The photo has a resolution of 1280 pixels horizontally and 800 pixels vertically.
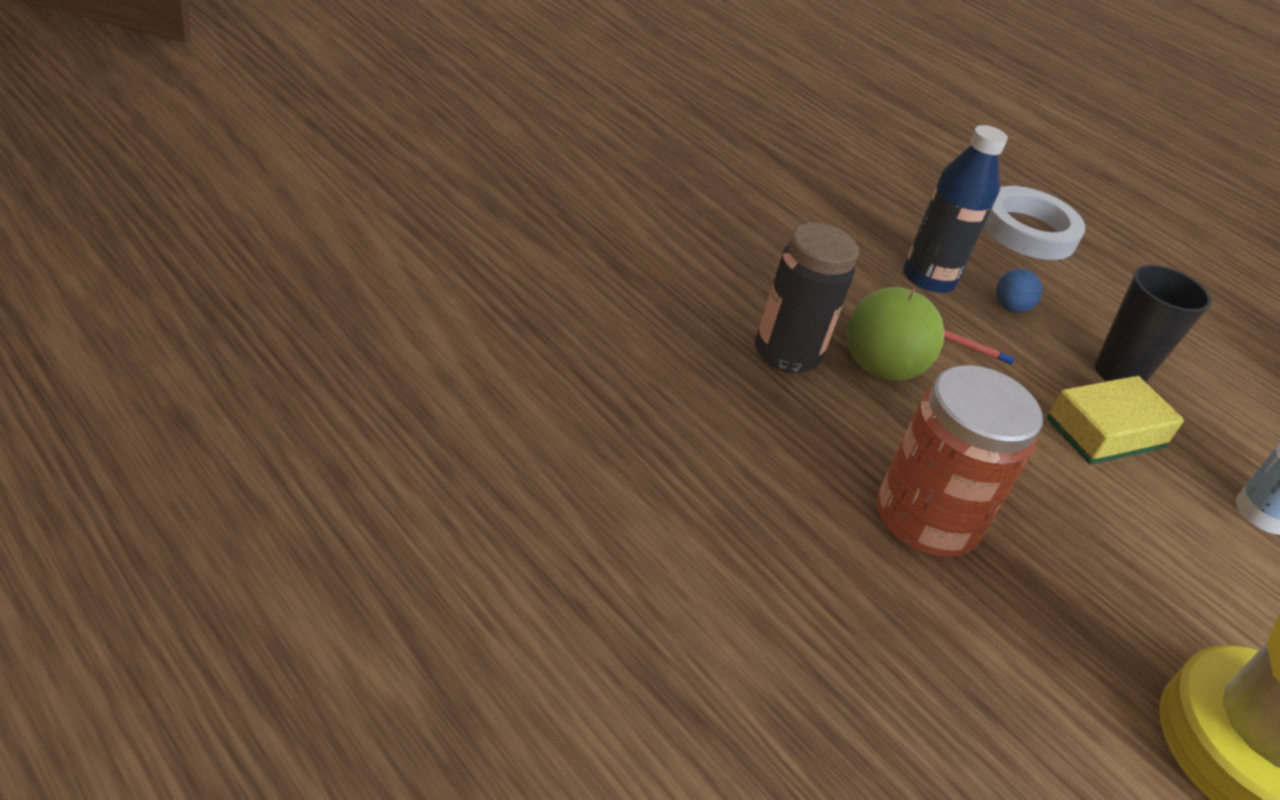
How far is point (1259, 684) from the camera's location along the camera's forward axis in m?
0.67

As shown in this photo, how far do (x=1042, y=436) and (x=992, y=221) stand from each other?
328 mm

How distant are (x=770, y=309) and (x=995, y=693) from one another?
1.162 feet

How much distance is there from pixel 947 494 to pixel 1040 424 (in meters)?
0.08

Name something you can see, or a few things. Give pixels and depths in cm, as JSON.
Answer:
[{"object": "jar", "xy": [959, 460], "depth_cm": 73.6}, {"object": "bottle", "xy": [956, 214], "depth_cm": 101.3}]

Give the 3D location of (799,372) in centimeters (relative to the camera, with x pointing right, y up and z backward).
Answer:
(13.7, 2.4, -93.3)

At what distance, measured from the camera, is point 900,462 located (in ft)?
2.58

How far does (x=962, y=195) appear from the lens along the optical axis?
3.282ft

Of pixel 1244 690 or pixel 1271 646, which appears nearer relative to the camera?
pixel 1271 646

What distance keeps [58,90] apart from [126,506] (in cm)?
56.6

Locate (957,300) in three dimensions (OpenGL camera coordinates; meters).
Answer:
(0.313, 0.098, -1.066)

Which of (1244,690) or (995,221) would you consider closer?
(1244,690)

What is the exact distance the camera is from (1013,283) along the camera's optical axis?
1041mm

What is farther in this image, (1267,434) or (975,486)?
(1267,434)

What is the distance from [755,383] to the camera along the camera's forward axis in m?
0.92

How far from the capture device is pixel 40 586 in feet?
2.14

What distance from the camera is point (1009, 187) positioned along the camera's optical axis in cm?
121.3

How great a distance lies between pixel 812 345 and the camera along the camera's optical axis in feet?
2.98
